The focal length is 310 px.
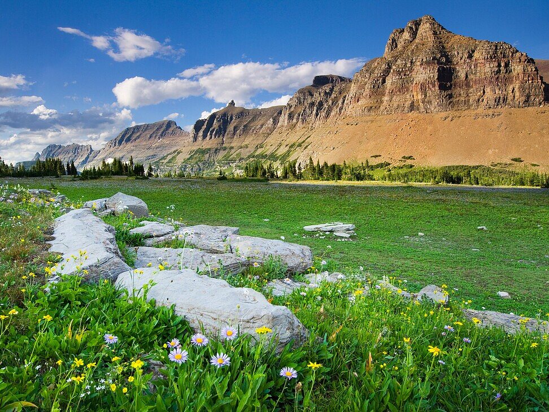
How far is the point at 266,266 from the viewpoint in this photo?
9.16 metres

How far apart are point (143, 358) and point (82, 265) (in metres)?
2.99

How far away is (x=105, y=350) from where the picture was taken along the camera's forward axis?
3.29 meters

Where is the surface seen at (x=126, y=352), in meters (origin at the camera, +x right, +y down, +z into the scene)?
(-1.73, 1.70, 3.52)

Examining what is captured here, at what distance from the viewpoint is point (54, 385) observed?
2899 millimetres

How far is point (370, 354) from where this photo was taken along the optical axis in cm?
385

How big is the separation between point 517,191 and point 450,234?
56082 millimetres

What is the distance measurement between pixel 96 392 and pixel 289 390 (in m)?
1.94

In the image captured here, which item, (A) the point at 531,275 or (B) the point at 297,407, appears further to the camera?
(A) the point at 531,275

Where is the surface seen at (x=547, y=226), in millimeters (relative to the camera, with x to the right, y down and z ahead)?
(19526, 1469, 22587)

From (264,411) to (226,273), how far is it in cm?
552

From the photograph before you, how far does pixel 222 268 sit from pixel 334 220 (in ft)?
54.9

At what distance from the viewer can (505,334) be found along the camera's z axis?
545cm

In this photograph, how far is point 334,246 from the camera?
15.5 m

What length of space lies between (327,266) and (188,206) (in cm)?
2137

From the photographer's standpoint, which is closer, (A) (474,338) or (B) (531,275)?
(A) (474,338)

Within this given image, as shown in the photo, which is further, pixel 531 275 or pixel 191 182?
pixel 191 182

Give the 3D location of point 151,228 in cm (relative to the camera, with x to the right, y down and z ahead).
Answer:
(-490, 89, 1209)

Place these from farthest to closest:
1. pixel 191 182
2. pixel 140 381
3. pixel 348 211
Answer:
pixel 191 182 → pixel 348 211 → pixel 140 381

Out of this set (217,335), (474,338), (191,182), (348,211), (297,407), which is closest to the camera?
(297,407)

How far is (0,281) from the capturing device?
4824 mm

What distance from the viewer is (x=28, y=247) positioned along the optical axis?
6661 mm

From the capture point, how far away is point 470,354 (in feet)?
15.2
